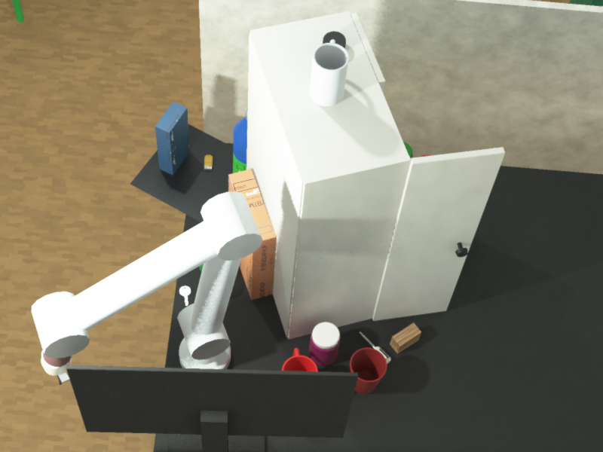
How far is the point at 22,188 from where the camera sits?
12.961 feet

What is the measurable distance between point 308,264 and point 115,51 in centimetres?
217.3

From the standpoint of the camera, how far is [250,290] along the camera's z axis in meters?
2.704

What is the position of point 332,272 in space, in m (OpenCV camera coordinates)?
(0.068, 0.101, 2.446)

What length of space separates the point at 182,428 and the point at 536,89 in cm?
138.1

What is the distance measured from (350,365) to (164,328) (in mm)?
1287

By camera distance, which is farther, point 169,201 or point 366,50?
point 169,201

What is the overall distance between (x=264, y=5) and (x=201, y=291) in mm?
861

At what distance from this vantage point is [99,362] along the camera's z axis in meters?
3.631

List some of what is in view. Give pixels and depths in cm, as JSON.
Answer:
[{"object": "box", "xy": [172, 138], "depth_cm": 278.1}, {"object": "cup", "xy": [368, 368], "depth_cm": 263.9}]

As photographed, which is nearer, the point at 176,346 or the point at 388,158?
the point at 388,158

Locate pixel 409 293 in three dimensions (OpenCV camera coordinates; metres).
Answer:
(0.254, 0.158, 2.621)

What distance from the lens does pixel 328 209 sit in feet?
7.214

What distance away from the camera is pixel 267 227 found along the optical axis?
2.514 meters

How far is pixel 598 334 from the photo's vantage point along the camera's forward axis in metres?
2.738

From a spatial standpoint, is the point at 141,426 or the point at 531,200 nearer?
the point at 141,426

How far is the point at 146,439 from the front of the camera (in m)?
3.508

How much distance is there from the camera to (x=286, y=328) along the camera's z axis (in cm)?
266.4
